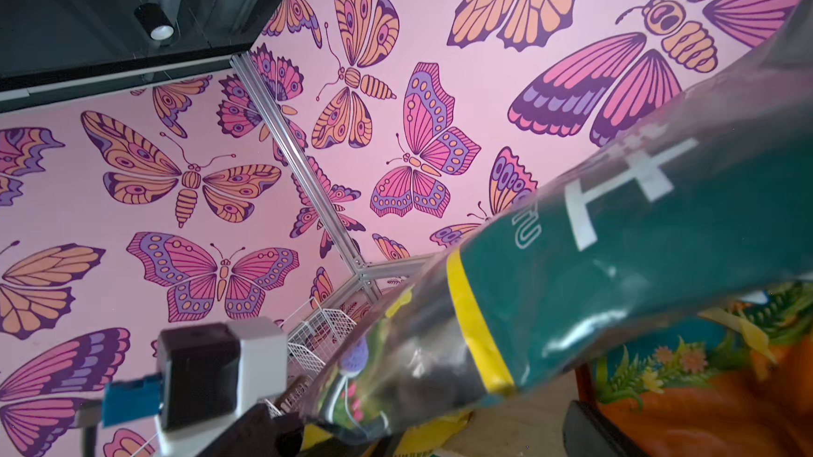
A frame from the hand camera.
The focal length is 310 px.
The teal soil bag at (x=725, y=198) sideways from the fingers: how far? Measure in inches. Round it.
Just about 3 in to the right.
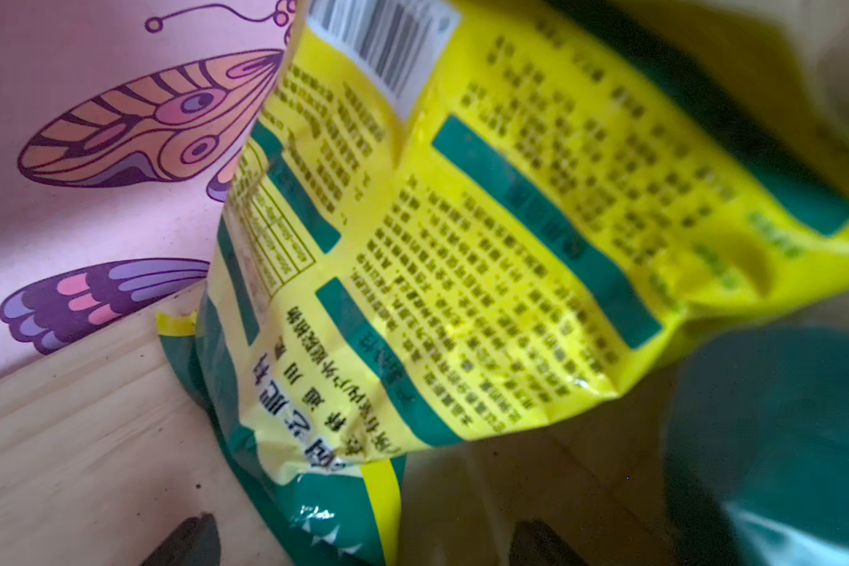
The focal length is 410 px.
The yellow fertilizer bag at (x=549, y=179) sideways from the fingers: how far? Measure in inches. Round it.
Just about 1 in to the right.
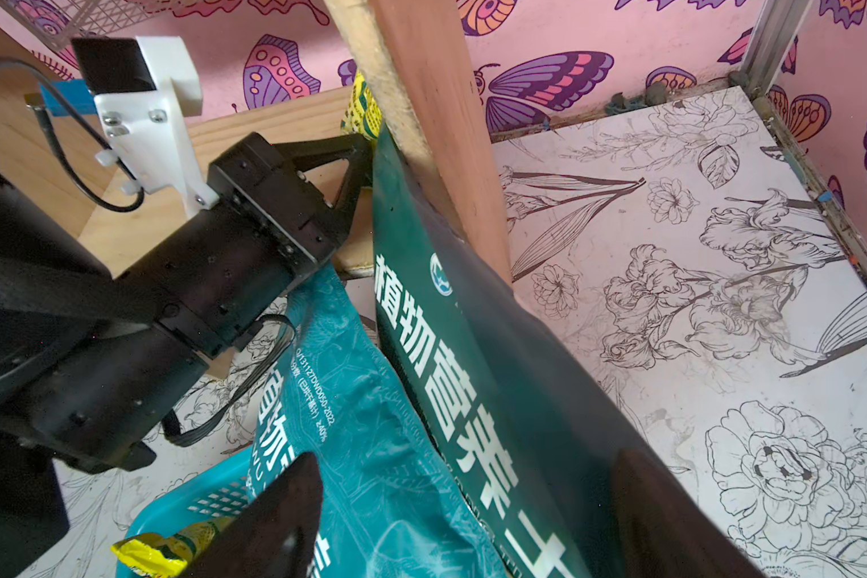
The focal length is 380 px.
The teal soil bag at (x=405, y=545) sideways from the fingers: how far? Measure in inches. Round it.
Just about 1 in to the left.
